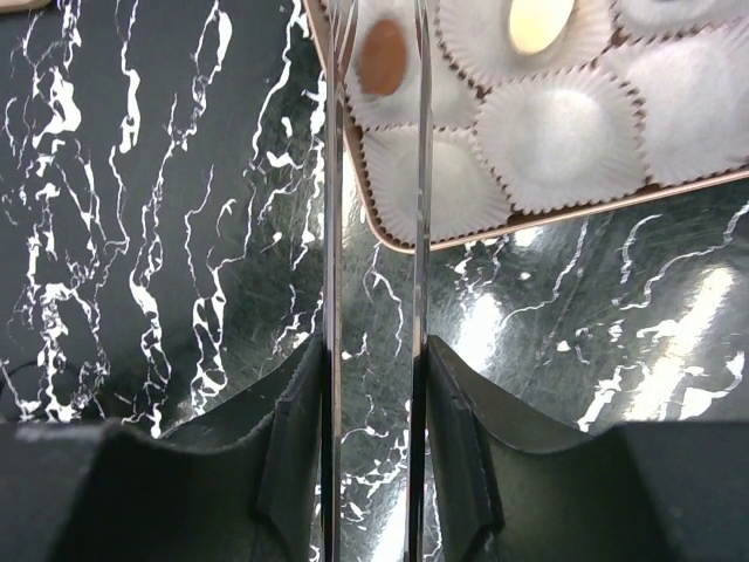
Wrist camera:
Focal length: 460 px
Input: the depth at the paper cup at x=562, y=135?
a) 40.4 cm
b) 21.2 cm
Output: b
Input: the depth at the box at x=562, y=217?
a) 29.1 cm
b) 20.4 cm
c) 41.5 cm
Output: b
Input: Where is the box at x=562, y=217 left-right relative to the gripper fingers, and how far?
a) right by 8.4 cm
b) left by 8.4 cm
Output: a
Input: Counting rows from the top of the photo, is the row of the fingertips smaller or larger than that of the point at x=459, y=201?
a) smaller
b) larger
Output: b
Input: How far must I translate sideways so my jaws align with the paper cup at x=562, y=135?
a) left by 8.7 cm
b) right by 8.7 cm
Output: b
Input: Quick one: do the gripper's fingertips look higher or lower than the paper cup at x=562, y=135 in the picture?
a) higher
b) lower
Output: b
